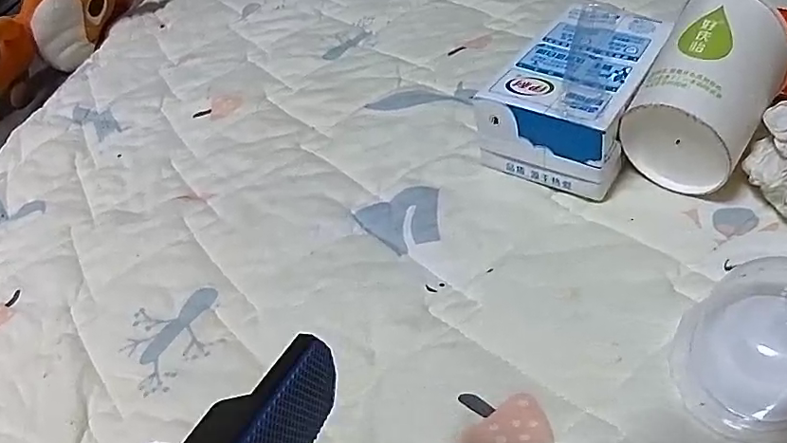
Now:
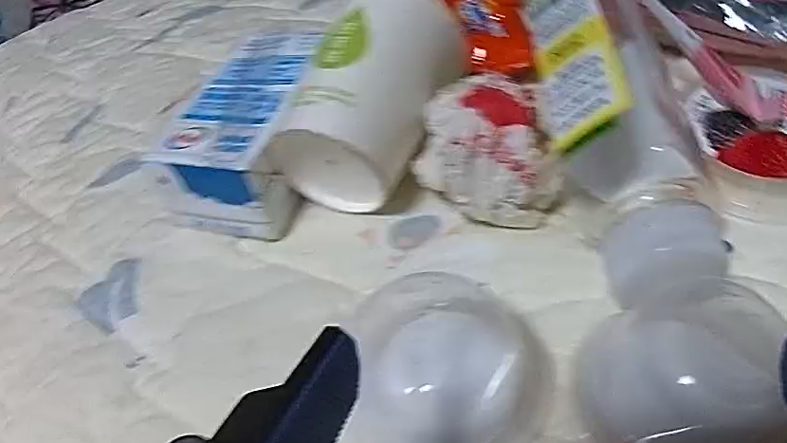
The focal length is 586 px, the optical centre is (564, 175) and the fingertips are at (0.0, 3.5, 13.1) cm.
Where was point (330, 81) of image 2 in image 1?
[697, 69]
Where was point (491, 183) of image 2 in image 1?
out of view
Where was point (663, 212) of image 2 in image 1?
out of view
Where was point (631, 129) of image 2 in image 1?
out of view
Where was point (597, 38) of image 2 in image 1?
out of view
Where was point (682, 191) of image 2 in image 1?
out of view
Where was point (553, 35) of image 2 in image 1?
out of view
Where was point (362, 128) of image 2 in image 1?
[723, 119]
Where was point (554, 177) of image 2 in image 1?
out of view
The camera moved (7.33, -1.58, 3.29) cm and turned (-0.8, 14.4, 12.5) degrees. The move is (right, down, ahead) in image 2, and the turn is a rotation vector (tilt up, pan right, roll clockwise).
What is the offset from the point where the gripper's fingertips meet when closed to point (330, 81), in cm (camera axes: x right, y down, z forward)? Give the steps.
Same point in image 1: (697, 69)
Lens distortion: too large to triangulate
Depth by eye ≈ 20.9 cm
Right of the camera ≈ -8.9 cm
Down from the camera ≈ -3.6 cm
From the fingertips = (right, down, depth) − fingertips = (-8.9, -3.6, 20.9) − (0.0, 3.5, 13.1) = (-8.9, -7.1, 7.8) cm
Between the fingers? no
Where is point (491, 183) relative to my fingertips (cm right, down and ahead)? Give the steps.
Same point in image 1: out of view, so can't triangulate
Depth by eye ≈ 21.2 cm
Right of the camera = (x − centre x) × depth ÷ focal length = (491 − 564) × 21.2 ÷ 586 = -2.6 cm
Down from the camera = (y − centre y) × depth ÷ focal length = (183 − 175) × 21.2 ÷ 586 = 0.3 cm
From the fingertips = (right, down, depth) − fingertips = (-2.6, 0.3, 21.2) − (0.0, 3.5, 13.1) = (-2.6, -3.2, 8.1) cm
Between the fingers? no
